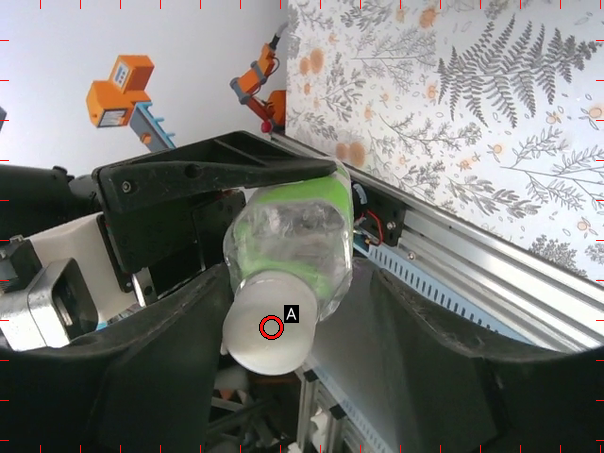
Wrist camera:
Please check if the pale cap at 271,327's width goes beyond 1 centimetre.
Yes.

